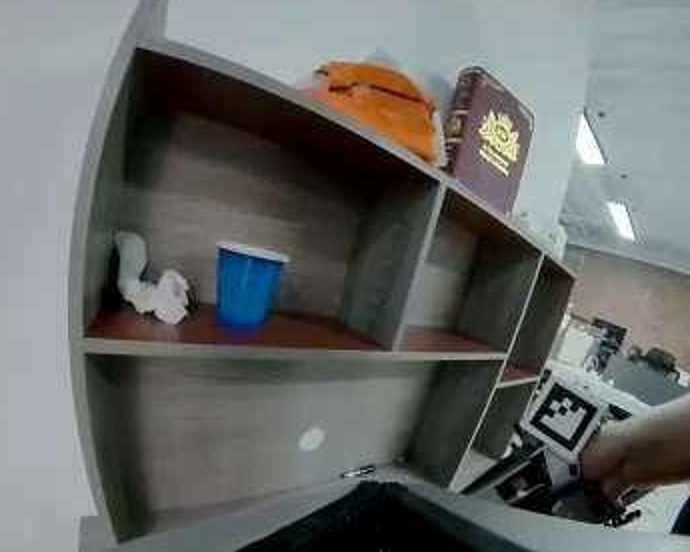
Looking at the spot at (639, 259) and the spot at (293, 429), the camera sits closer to the spot at (293, 429).
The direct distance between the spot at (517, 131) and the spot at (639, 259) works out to 5.944 m.
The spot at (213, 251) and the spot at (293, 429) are 0.308 m apart.
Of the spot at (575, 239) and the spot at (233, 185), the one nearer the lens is the spot at (233, 185).
